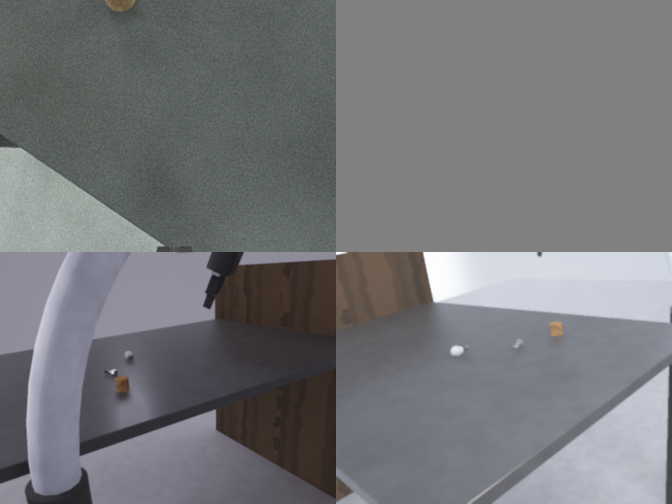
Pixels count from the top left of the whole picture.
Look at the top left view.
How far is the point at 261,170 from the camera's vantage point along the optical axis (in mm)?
337

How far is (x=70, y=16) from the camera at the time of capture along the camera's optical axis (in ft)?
1.141

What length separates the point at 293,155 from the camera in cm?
34.0

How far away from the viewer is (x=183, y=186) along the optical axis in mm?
334

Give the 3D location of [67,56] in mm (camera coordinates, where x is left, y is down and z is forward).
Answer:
(116, -79, 344)

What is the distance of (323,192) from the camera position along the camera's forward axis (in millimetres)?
337

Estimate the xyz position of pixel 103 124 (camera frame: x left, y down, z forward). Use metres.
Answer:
(0.074, -0.001, 0.338)

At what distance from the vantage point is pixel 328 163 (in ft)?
1.114

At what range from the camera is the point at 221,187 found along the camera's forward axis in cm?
33.5

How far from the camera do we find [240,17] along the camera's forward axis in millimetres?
352

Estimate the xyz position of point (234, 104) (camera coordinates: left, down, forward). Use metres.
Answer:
(-0.078, -0.025, 0.343)

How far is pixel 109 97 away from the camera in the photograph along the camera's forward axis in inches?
13.42
